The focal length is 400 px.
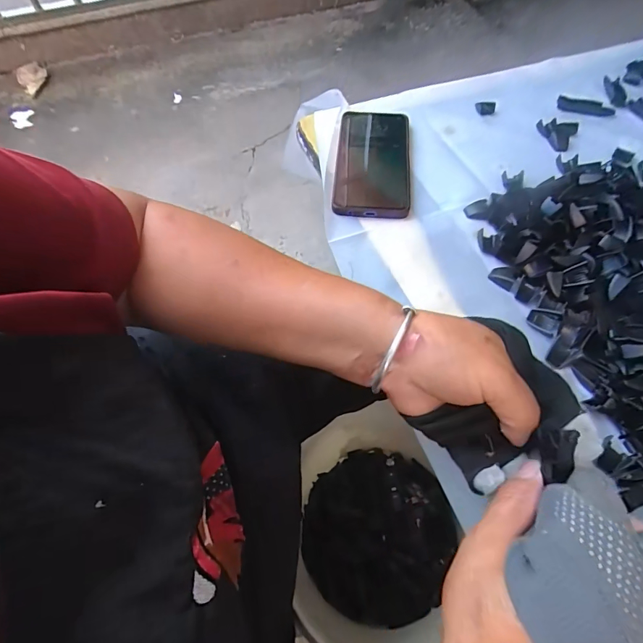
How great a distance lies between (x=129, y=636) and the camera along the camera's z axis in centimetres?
14.7

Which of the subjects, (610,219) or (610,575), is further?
(610,219)

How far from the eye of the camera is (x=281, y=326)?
25.9 cm

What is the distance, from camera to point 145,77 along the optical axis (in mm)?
1307

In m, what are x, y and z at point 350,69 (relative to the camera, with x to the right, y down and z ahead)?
(0.101, -0.873, 1.396)

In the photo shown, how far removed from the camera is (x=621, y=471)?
0.26 m

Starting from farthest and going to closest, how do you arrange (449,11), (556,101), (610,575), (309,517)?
(449,11)
(309,517)
(556,101)
(610,575)

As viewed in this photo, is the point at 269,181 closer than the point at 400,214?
No

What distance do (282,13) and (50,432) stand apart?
172.0cm

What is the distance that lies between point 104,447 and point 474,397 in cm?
18.6

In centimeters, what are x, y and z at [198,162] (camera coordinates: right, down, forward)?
(-37.7, -48.8, 124.1)

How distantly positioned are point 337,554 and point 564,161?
620mm

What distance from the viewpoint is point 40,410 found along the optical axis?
0.509ft

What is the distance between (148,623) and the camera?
6.07 inches

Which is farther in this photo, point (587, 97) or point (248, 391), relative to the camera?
point (587, 97)

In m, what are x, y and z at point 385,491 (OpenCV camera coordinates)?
(0.106, 0.281, 0.669)

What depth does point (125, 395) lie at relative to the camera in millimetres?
196

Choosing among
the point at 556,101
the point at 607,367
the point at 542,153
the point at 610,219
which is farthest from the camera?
the point at 556,101

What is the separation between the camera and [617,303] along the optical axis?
32.8 centimetres

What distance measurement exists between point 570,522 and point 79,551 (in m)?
0.20

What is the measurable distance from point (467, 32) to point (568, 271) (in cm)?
158.9

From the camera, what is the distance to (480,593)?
180mm

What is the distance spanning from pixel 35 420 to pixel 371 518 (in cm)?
59.6
